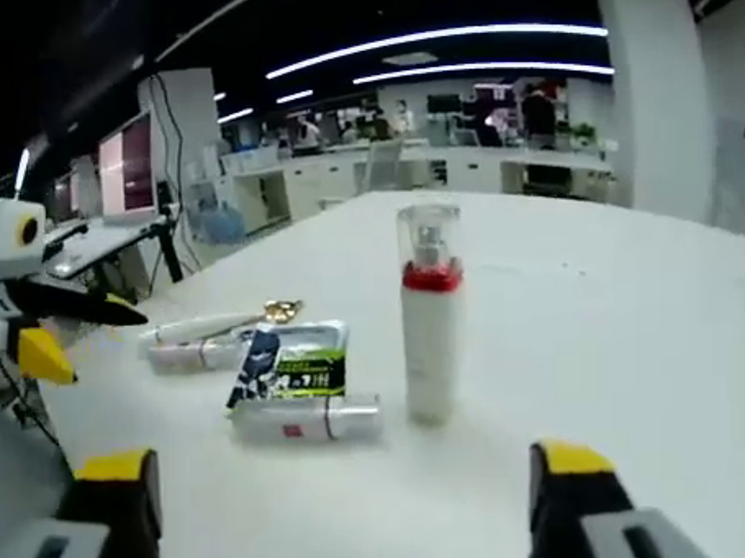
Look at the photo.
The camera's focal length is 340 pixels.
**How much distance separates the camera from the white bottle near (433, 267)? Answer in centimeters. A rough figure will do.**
Roughly 21 cm from the viewpoint.

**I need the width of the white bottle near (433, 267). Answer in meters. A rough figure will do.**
Around 0.04 m across.

